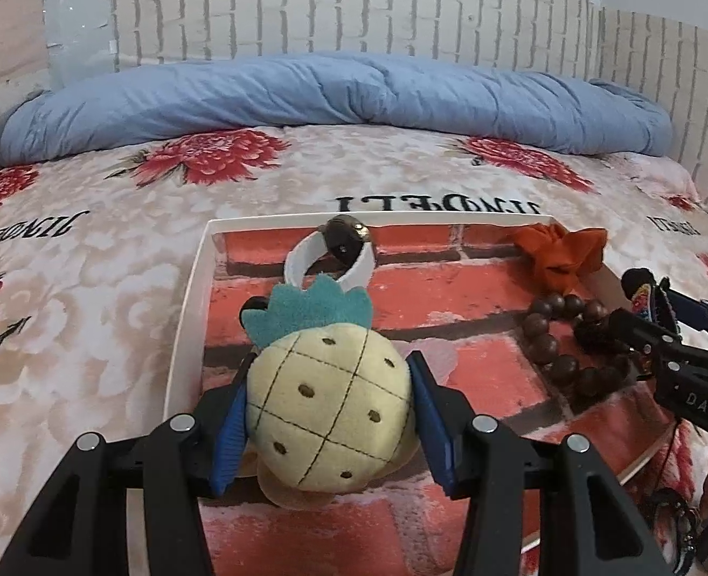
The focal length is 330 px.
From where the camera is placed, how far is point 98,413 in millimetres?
134

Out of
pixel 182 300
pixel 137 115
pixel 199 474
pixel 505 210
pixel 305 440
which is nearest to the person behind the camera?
pixel 199 474

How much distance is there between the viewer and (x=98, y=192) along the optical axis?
1.140ft

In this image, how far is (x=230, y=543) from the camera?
0.326 ft

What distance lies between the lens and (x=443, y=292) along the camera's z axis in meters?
0.238

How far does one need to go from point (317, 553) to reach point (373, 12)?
1162mm

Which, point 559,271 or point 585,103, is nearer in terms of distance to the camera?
point 559,271

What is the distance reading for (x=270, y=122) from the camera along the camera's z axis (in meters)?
0.570

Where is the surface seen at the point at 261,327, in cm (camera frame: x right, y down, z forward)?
(-3.2, 1.4, 11.3)

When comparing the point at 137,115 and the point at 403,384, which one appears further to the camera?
the point at 137,115

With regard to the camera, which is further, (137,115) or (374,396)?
(137,115)

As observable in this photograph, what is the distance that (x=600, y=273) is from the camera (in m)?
0.244

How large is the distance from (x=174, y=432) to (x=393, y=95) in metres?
0.669

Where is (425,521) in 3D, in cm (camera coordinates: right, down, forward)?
(3.3, 10.1, 11.6)

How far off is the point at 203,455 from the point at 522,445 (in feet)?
0.252

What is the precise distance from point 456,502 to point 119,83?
2.802 feet

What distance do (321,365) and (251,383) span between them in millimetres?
23

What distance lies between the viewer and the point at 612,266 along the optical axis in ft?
0.985

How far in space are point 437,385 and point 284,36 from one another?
106.6 centimetres

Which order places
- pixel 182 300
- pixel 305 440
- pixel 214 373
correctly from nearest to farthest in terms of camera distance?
pixel 305 440 → pixel 214 373 → pixel 182 300

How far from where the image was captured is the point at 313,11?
2.424ft

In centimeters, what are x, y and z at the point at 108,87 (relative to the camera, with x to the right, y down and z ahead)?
(-52.8, -43.7, 47.6)

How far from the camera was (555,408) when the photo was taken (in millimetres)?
164
